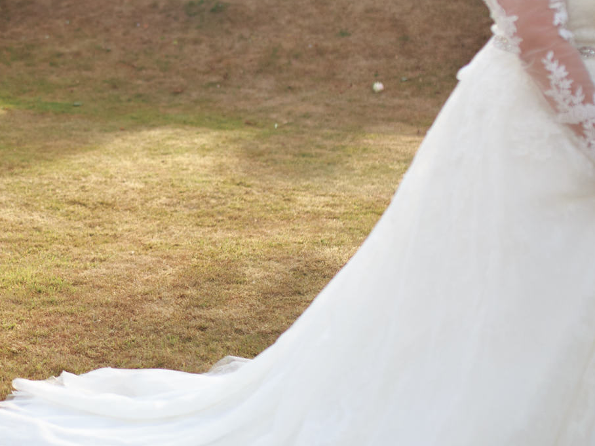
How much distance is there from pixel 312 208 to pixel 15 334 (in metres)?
2.64

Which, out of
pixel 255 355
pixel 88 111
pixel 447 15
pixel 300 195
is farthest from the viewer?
pixel 447 15

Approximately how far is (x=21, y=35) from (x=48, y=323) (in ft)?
30.4

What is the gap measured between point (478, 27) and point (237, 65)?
3.08 meters

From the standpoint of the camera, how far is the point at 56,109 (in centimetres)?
972

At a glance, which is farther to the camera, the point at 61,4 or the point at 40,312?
the point at 61,4

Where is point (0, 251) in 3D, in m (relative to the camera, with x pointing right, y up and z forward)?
(-1.68, -0.17, 5.15)

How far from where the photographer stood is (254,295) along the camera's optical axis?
15.2 feet

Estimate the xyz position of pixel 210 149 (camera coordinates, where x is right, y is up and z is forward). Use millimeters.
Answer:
(-759, 634, 7981)

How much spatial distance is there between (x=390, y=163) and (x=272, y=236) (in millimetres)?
2164

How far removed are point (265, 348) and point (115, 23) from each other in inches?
374

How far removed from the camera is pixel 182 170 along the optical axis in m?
7.18

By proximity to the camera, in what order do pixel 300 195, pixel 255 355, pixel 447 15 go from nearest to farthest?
pixel 255 355 < pixel 300 195 < pixel 447 15

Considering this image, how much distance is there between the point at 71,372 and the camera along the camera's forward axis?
365cm

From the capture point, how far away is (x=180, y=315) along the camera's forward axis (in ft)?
14.3

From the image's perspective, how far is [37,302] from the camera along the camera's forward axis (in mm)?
4418

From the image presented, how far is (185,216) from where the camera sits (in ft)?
19.7

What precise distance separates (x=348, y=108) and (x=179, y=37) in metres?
3.30

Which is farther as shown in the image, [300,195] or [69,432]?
[300,195]

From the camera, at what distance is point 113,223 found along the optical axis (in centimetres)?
580

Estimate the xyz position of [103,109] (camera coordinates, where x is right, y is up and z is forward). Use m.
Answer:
(-2.08, 1.22, 9.80)

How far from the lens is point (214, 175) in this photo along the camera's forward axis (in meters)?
7.08
